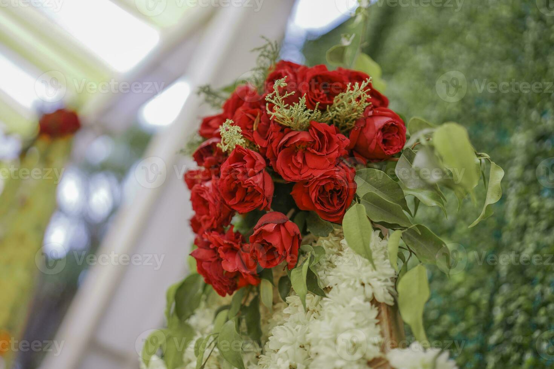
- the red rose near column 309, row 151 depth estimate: 16.2 in
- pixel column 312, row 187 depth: 15.9 in
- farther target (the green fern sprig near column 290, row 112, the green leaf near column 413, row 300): The green fern sprig
